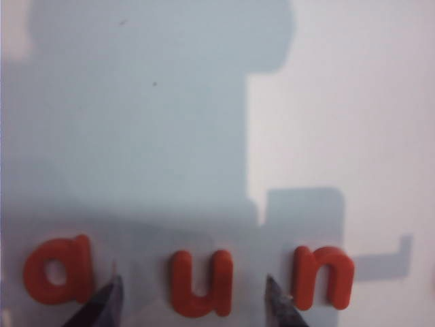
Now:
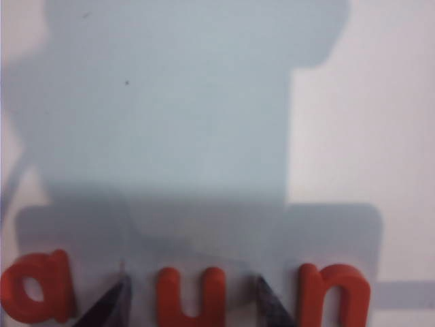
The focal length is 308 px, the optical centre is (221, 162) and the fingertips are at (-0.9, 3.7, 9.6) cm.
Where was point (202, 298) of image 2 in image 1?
[212, 279]
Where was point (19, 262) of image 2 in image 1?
[43, 246]
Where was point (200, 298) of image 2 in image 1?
[210, 279]
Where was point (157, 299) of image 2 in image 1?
[172, 280]
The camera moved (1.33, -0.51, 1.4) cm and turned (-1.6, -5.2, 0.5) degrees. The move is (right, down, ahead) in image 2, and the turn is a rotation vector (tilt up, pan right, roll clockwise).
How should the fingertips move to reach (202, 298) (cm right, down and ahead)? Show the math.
Same point in image 1: (212, 279)
Lens distortion: small
Without the rotation = (212, 279) rotated by (1.6, 5.2, -0.5) degrees = (241, 269)
Disparity in x = 241 - 202 = 39 px
Pixels from centre = 241 - 221 = 20 px
Depth = (focal length × move right - pixels from centre × move ahead) / disparity = (308 × 1.33 - 20 × 1.4) / 39 = (409.64 - 28) / 39 = 381.64 / 39 = 9.8 cm
Right of the camera = (x - centre x) × depth / focal length = (202 - 221) × 9.8 / 308 = -0.6 cm
Down from the camera = (y - centre y) × depth / focal length = (298 - 162) × 9.8 / 308 = 4.3 cm
Offset = (right, down, depth) - fingertips = (-0.6, 4.3, 9.8) - (-0.9, 3.7, 9.6) = (0.3, 0.6, 0.2) cm
Between the fingers? yes
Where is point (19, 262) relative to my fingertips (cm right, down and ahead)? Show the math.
Same point in image 1: (43, 246)
Lens distortion: small
Without the rotation = (43, 246) rotated by (1.6, 5.2, -0.5) degrees = (80, 235)
Disparity in x = 80 - 19 = 61 px
Pixels from centre = 80 - 221 = -141 px
Depth = (focal length × move right - pixels from centre × move ahead) / disparity = (308 × 1.33 - (-141) × 1.4) / 61 = (409.64 - (-197.4)) / 61 = 607.04 / 61 = 10.0 cm
Right of the camera = (x - centre x) × depth / focal length = (19 - 221) × 10.0 / 308 = -6.6 cm
Down from the camera = (y - centre y) × depth / focal length = (262 - 162) × 10.0 / 308 = 3.2 cm
Offset = (right, down, depth) - fingertips = (-6.6, 3.2, 10.0) - (-0.9, 3.7, 9.6) = (-5.7, -0.5, 0.4) cm
Between the fingers? no
